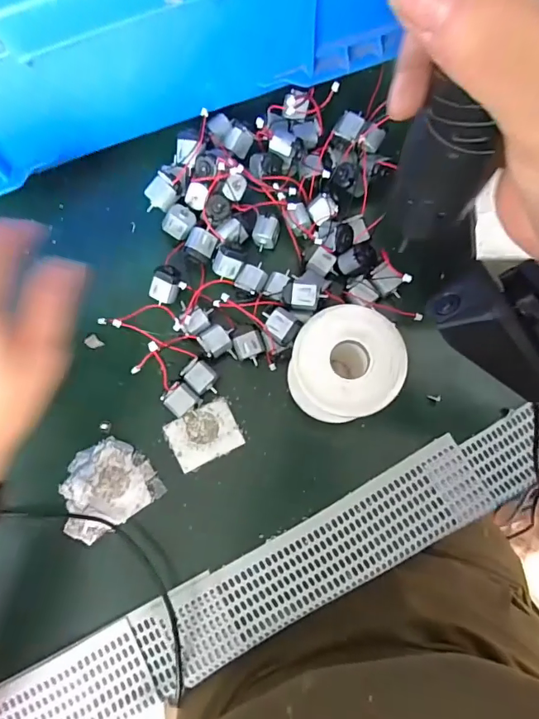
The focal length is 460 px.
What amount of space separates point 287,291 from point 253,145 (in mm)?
124

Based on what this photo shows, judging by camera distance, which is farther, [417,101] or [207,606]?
[207,606]

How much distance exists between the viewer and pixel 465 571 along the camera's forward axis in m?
0.373

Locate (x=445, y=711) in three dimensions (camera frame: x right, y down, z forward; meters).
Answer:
(0.071, 0.142, 0.185)

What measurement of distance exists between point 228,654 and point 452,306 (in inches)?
9.82

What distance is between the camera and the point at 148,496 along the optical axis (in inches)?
12.08

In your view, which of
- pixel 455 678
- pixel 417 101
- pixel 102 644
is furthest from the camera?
pixel 102 644

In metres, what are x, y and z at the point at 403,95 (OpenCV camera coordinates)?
(0.042, -0.083, 0.145)

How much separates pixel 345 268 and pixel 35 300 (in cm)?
19.7

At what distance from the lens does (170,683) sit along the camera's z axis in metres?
0.284

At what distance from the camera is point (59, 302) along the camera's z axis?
240 millimetres

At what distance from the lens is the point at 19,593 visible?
332 mm

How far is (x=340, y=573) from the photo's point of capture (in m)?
0.296

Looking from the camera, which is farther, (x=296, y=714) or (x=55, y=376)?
(x=55, y=376)

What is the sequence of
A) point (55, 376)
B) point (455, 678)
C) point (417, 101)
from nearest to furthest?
1. point (417, 101)
2. point (455, 678)
3. point (55, 376)

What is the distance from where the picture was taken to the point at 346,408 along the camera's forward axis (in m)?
0.257

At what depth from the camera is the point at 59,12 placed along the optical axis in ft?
0.707

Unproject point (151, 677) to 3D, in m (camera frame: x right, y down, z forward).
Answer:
(-0.073, 0.197, 0.284)

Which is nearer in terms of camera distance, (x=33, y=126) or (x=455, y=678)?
(x=455, y=678)

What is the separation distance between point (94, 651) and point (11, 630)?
0.075 meters

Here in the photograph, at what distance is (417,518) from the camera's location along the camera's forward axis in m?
0.301

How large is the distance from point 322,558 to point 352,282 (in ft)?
0.609

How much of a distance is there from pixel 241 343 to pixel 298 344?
0.198 ft
